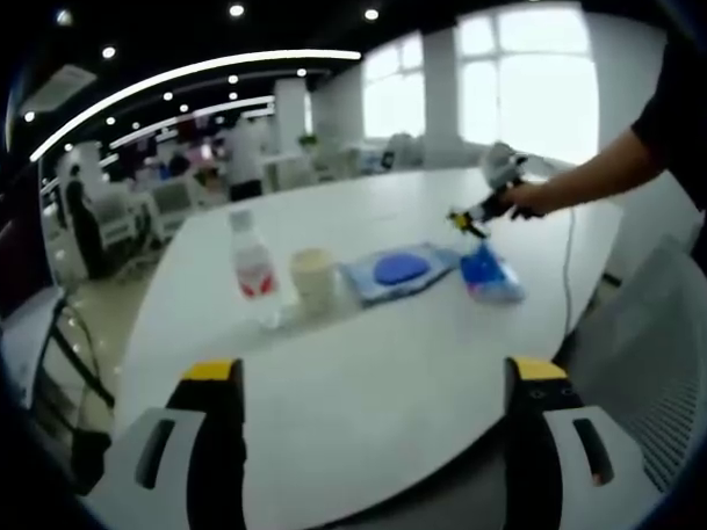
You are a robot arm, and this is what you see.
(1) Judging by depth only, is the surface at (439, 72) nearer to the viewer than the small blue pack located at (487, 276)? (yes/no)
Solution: No
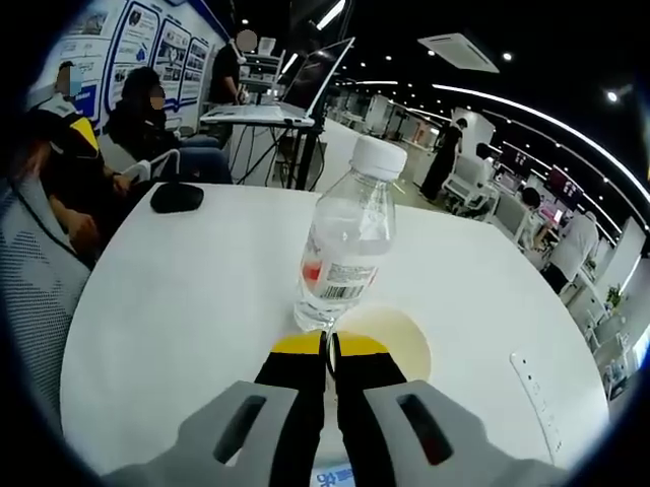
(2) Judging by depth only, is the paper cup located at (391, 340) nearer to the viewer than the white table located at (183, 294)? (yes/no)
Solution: Yes
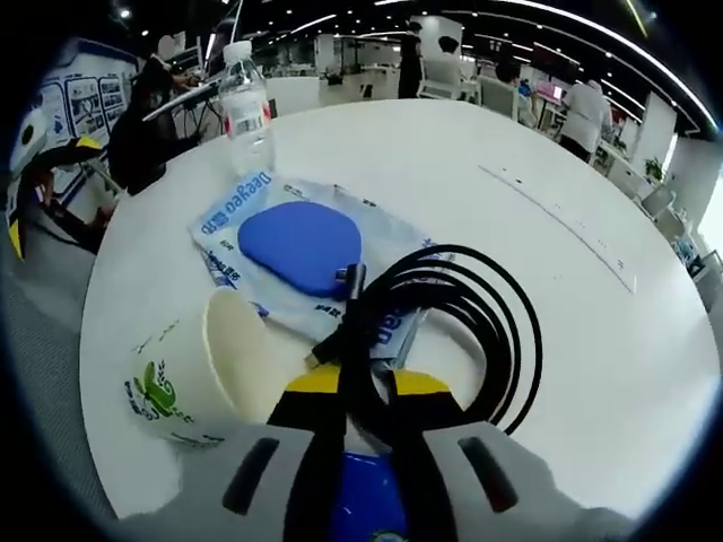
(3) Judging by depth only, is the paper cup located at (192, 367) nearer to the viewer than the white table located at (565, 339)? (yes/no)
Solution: Yes
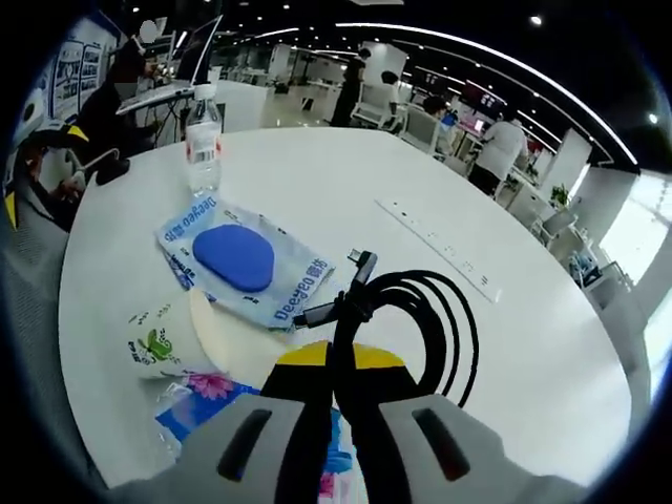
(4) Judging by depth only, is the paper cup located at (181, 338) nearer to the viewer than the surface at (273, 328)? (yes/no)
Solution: Yes
